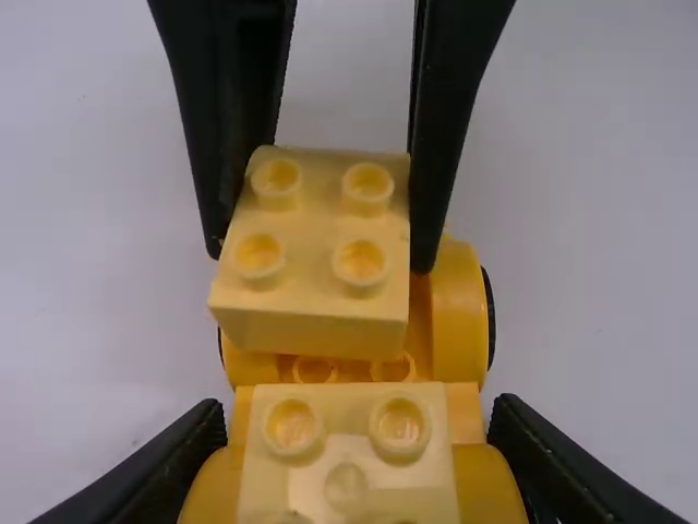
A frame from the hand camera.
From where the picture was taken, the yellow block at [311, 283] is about 3 inches away.
